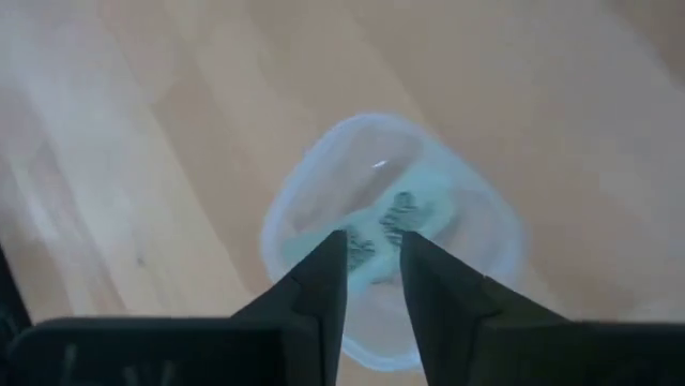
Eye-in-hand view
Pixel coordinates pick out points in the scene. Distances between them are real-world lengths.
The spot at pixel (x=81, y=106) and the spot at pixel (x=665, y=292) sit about 36.6cm from each other.
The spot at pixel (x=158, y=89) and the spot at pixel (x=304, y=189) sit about 12.9cm from each other.
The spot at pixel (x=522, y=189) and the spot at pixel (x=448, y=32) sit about 8.7cm from each other.
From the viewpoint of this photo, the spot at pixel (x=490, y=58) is 17.1cm away.
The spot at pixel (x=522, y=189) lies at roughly 16.7cm from the camera.
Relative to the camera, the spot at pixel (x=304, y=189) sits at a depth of 19.6cm.
